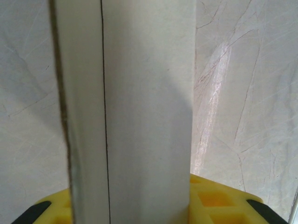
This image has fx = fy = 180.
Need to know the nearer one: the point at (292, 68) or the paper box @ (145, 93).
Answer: the paper box @ (145, 93)
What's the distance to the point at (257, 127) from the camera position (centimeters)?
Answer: 19.9 cm
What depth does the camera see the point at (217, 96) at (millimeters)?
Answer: 190 mm
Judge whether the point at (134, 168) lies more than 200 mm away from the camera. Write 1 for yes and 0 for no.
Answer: 0
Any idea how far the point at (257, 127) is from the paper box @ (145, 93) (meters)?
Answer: 0.186 m
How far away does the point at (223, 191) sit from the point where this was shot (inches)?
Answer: 2.8 in
